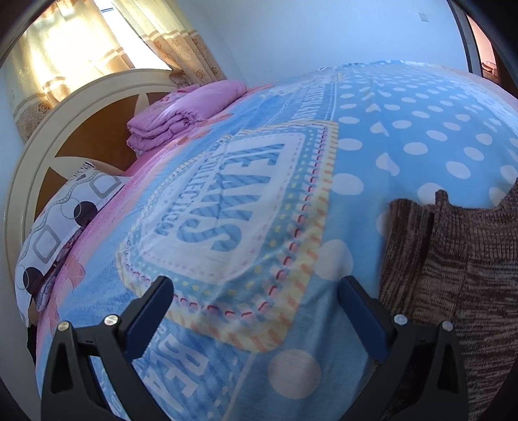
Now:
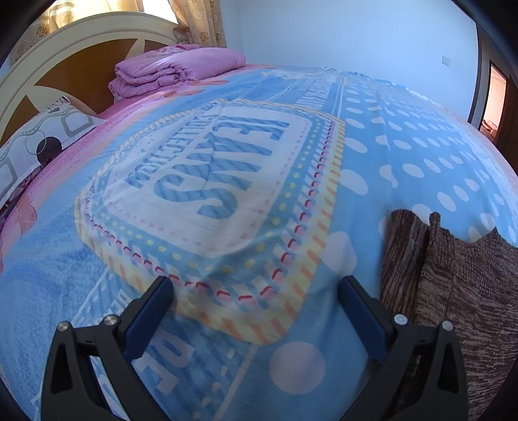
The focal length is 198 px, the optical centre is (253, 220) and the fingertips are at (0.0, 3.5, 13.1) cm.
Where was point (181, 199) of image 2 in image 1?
[198, 239]
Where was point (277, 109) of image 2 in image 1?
[273, 132]
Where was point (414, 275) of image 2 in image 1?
[418, 270]
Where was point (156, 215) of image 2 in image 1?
[180, 256]
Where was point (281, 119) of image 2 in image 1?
[277, 141]
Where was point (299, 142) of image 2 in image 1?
[293, 160]
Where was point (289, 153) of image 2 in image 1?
[285, 174]
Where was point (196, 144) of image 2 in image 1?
[208, 187]
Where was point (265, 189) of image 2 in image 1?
[264, 215]
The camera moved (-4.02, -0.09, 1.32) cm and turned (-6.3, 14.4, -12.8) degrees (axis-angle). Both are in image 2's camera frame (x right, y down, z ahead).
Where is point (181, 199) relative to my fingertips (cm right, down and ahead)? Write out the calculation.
In image 1: (198, 239)
Lens distortion: small
Corrected for the turn = (198, 239) rotated by (6.3, -14.4, 12.8) degrees = (139, 198)
Parallax in x = 139 − 181 = -42 px
Pixels from centre = 139 − 253 = -114 px
Depth = (focal length × move right − pixels from centre × move ahead) / parallax = (198 × (-4.02) − (-114) × 1.32) / (-42) = (-795.96 − (-150.48)) / (-42) = -645.48 / (-42) = 15.4 cm
Right of the camera ≈ -5.8 cm
Down from the camera ≈ -1.8 cm
Offset = (right, down, depth) − fingertips = (-5.8, -1.8, 15.4) − (0.0, 3.5, 13.1) = (-5.8, -5.3, 2.3) cm
Would the fingertips close on that exact spot? no
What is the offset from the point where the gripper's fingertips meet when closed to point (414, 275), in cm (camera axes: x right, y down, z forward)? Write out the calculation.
In image 1: (418, 270)
Lens distortion: too large to triangulate
Estimated depth ≈ 9.4 cm
Right of the camera ≈ 10.6 cm
Down from the camera ≈ 3.6 cm
Offset = (right, down, depth) − fingertips = (10.6, 3.6, 9.4) − (0.0, 3.5, 13.1) = (10.6, 0.1, -3.7) cm
Would the fingertips close on that exact spot? no
